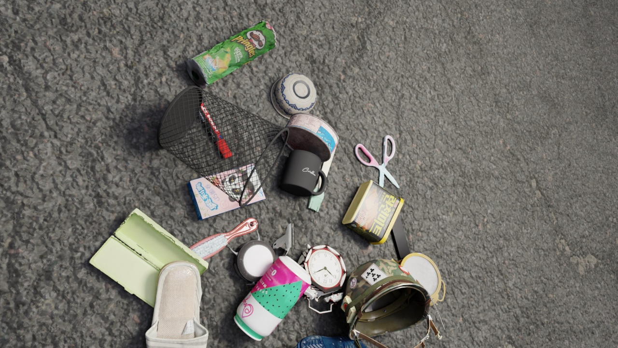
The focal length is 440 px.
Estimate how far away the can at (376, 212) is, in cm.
110.8
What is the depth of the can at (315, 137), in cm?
104.3
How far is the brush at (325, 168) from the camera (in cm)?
111.4
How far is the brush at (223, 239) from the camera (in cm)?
95.6
